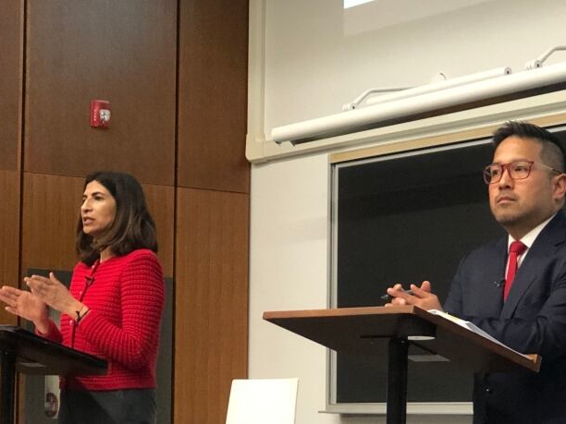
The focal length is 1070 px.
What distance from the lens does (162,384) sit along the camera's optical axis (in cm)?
619

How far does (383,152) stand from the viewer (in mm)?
5766

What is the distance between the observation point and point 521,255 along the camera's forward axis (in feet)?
10.2

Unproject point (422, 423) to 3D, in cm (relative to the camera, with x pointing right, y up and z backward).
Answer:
(70, -107, -540)

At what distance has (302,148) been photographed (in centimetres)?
626

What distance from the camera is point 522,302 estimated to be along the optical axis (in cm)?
294

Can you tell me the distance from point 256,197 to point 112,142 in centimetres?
101

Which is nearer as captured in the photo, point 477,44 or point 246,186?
point 477,44

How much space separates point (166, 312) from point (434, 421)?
1762mm

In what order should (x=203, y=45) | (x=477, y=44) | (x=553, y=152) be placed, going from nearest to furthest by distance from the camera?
(x=553, y=152), (x=477, y=44), (x=203, y=45)

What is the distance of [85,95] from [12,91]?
0.44 metres

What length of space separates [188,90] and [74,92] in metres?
0.75

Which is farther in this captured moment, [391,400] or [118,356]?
[118,356]

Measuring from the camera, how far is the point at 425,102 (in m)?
5.32

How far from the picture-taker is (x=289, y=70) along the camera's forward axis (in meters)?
6.59

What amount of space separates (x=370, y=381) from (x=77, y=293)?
2518 mm

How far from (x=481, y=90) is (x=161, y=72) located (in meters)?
2.15

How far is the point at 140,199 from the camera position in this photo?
3.68 metres

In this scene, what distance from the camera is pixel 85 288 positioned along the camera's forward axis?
11.6 ft

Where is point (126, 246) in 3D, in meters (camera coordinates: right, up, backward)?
(-0.51, -0.11, -3.53)

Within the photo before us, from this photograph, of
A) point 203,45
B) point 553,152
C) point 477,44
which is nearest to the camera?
point 553,152

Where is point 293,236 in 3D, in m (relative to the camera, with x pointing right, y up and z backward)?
(0.06, -0.15, -6.35)

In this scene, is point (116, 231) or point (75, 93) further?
point (75, 93)
